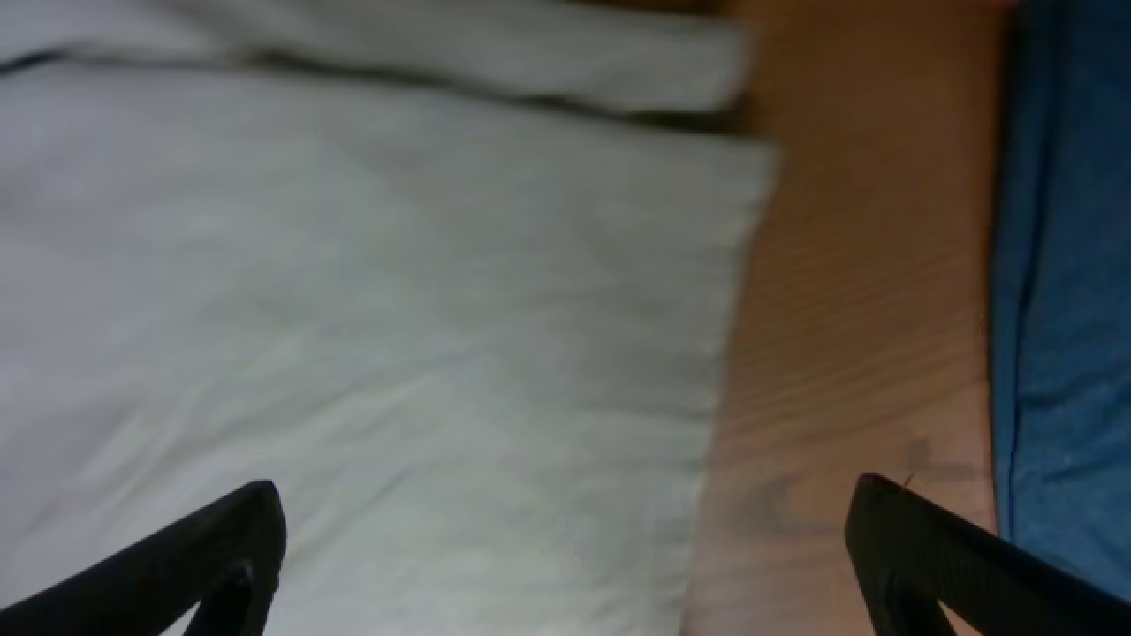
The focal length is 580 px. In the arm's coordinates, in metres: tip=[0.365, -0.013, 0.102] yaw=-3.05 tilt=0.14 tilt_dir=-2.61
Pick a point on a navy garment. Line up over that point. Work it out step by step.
Navy garment: pixel (1062, 249)
Going straight down, the gripper lands at: (522, 300)
Gap right in the picture ≈ 0.196 m
Gap up in the picture ≈ 0.014 m
Picture right, in the arm's axes = (cos(yaw), sin(yaw)) = (cos(-3.05), sin(-3.05)) = (-0.996, -0.091)
Picture up, in the arm's axes = (-sin(yaw), cos(yaw)) = (0.091, -0.996)
Move = gap right × picture right + gap up × picture up = 0.196 × (-0.996, -0.091) + 0.014 × (0.091, -0.996) = (-0.194, -0.032) m
Target = tip + move = (0.365, -0.013) + (-0.194, -0.032) = (0.171, -0.045) m
Distance to move = √((-0.194)² + (-0.032)²) = 0.197 m
Already lined up (within 0.02 m)? 0.197 ≥ 0.02, so no
